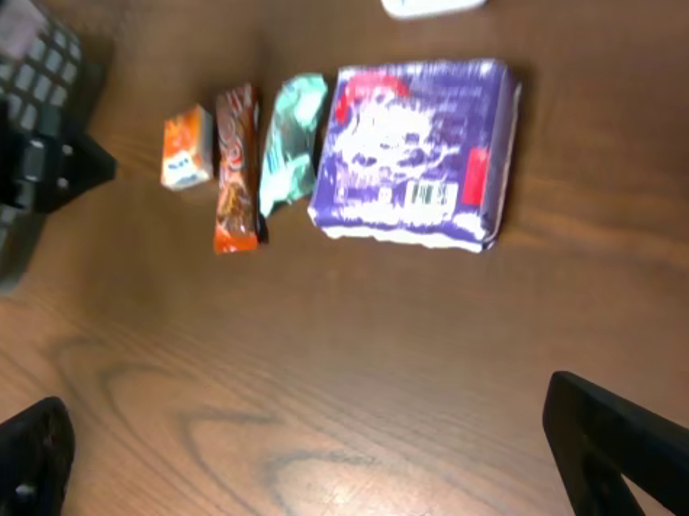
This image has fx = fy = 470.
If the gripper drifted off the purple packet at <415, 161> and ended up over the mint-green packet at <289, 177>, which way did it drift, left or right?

Left.

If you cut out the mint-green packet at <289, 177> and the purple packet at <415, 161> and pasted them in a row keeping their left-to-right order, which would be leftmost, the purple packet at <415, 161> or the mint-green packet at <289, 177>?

The mint-green packet.

